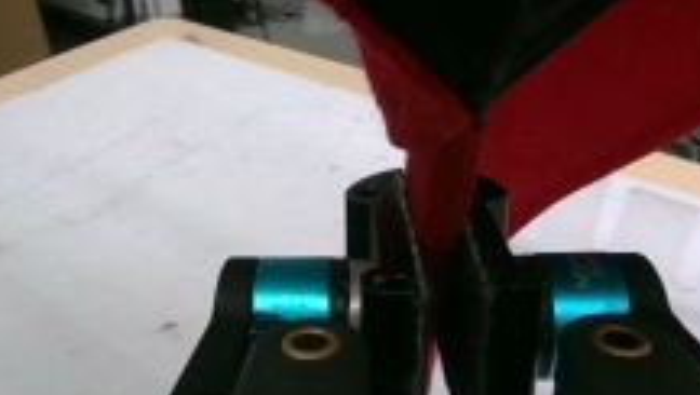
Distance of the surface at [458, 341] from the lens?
About 91 millimeters
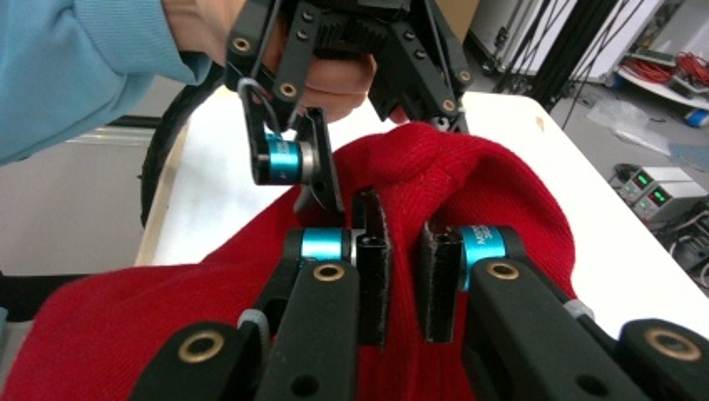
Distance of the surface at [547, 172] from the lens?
About 489 millimeters
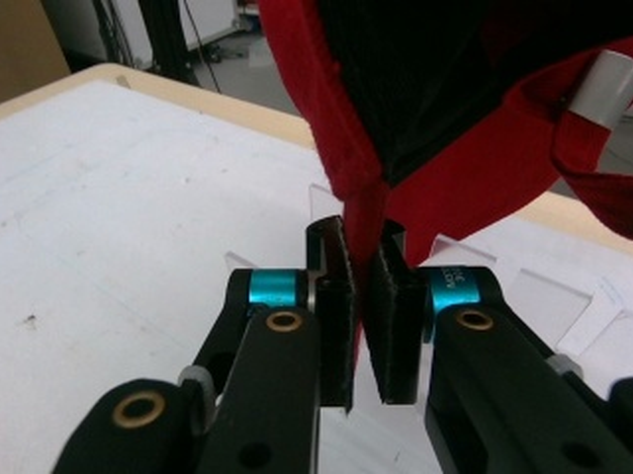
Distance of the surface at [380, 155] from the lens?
About 78 millimeters
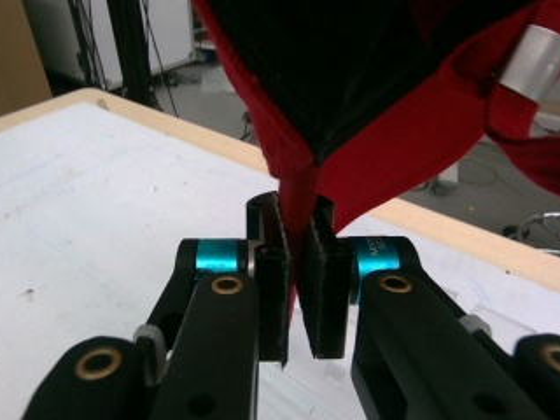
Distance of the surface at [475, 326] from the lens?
About 70 millimeters
